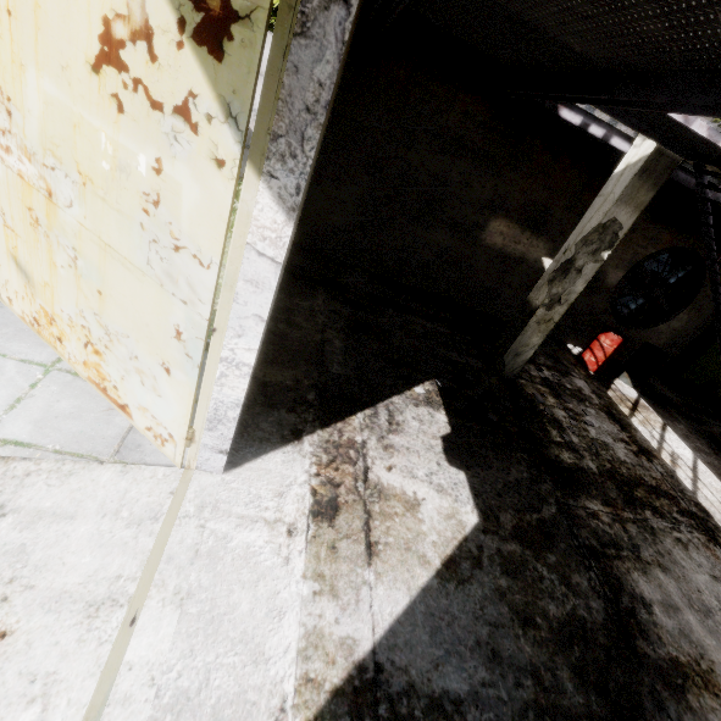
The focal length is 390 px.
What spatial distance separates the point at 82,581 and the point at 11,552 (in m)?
0.56

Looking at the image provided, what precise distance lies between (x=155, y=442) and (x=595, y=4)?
442 cm

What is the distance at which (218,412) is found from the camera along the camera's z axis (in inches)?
121

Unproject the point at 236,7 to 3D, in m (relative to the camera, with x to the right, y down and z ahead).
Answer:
(-0.55, -1.57, 1.78)

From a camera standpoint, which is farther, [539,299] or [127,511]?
[539,299]

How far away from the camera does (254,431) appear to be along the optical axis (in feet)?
13.2

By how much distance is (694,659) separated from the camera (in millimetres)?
3794

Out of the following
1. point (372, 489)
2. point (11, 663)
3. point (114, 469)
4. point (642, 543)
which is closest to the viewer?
point (11, 663)

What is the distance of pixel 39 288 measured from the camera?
360cm

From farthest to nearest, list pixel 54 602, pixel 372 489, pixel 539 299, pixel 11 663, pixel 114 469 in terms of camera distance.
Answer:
pixel 539 299 > pixel 372 489 > pixel 114 469 > pixel 54 602 > pixel 11 663

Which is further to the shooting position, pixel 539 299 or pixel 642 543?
pixel 539 299

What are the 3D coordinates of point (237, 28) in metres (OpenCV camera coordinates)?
(-0.56, -1.50, 1.81)

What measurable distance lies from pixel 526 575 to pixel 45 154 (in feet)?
17.9

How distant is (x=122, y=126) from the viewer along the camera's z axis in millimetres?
2389

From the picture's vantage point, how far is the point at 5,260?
3768 mm

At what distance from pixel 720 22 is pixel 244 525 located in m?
4.27

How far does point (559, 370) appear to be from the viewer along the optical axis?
8575 mm

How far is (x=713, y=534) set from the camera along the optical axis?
568cm

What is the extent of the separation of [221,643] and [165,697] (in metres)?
0.38

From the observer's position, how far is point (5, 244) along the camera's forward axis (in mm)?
3662

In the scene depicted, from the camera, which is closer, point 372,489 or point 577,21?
point 577,21

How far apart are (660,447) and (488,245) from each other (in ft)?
17.5

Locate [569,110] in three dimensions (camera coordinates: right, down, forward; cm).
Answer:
(283, -337, 527)
